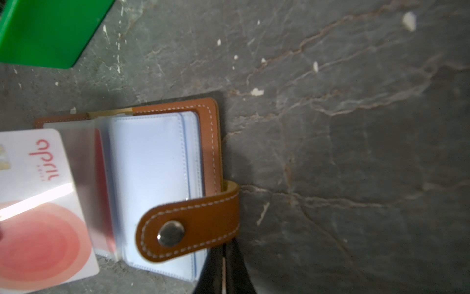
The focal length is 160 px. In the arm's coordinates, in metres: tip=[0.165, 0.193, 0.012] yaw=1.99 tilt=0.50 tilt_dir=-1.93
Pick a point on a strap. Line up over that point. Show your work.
Strap: pixel (208, 216)
Going straight down, the gripper lands at: (225, 237)
Offset right in the image ≈ 0.002 m
Offset up in the image ≈ 0.026 m
Image right, in the arm's axes = (cos(yaw), sin(yaw)) = (cos(1.99), sin(1.99)) = (-0.407, 0.913)
Image up, in the arm's axes = (-sin(yaw), cos(yaw)) = (-0.913, -0.407)
Move = offset right × image right + offset up × image up = 0.002 × (-0.407, 0.913) + 0.026 × (-0.913, -0.407) = (-0.025, -0.009) m
New position = tip + move = (0.165, 0.193) + (-0.025, -0.009) = (0.140, 0.184) m
Length of the move = √((-0.025)² + (-0.009)²) = 0.027 m
Lined up before moving (within 0.02 m)? 0.027 ≥ 0.02, so no
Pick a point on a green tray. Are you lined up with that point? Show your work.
Green tray: pixel (48, 30)
Going straight down, the gripper lands at: (225, 237)
Offset right in the image ≈ -0.098 m
Offset up in the image ≈ 0.112 m
Image right, in the arm's axes = (cos(yaw), sin(yaw)) = (cos(1.99), sin(1.99)) = (-0.407, 0.913)
Image up, in the arm's axes = (-sin(yaw), cos(yaw)) = (-0.913, -0.407)
Move = offset right × image right + offset up × image up = -0.098 × (-0.407, 0.913) + 0.112 × (-0.913, -0.407) = (-0.062, -0.135) m
New position = tip + move = (0.165, 0.193) + (-0.062, -0.135) = (0.103, 0.058) m
Length of the move = √((-0.062)² + (-0.135)²) = 0.149 m
Lined up (within 0.02 m)? 0.149 ≥ 0.02, so no
